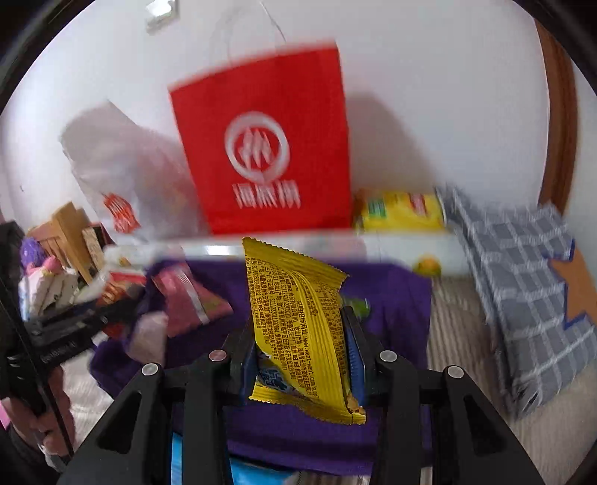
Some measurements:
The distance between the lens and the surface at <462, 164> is 32 cm.
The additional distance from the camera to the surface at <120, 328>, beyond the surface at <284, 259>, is 10 cm.
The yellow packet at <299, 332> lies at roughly 9 cm from the camera.
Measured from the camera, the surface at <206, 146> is 26 cm away.
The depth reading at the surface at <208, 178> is 30 cm.
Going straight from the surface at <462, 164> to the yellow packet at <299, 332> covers 42 cm.
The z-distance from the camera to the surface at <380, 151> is 35 cm.
